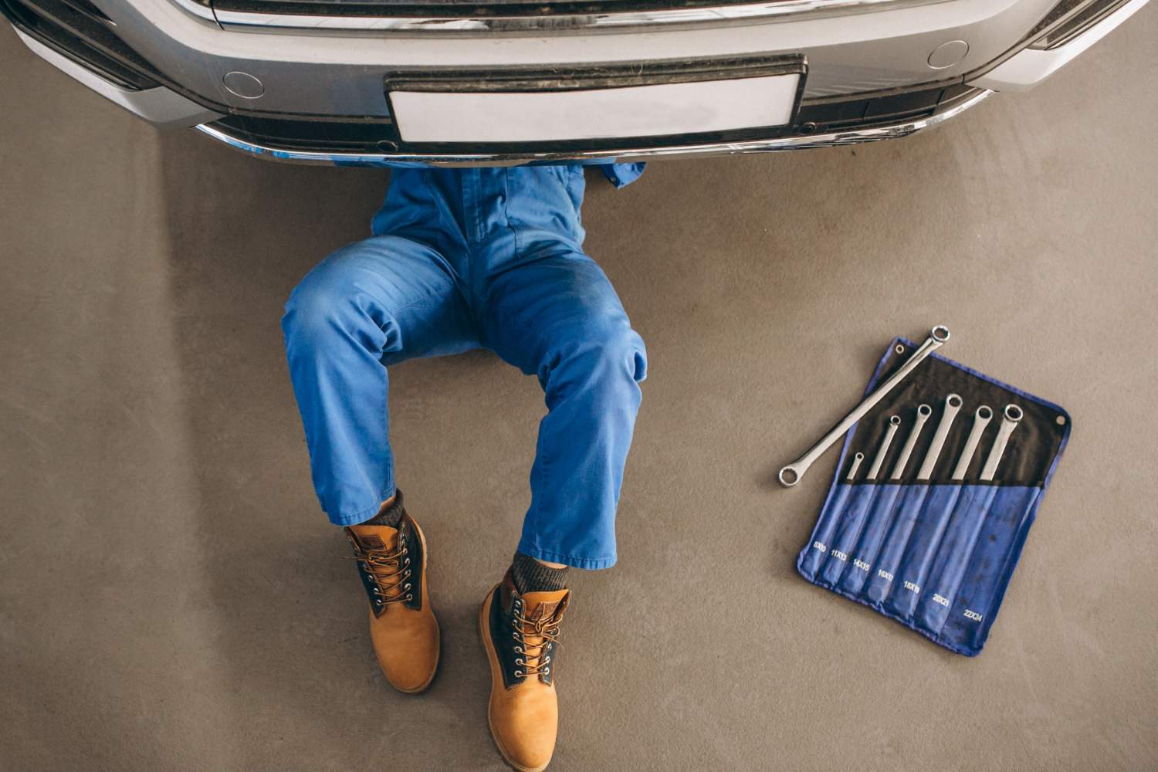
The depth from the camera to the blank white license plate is 4 feet.
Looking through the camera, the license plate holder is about 4 feet away.
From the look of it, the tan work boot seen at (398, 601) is 5 feet from the camera.
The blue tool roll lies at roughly 6 feet from the camera.
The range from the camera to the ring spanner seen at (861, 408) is 6 feet.
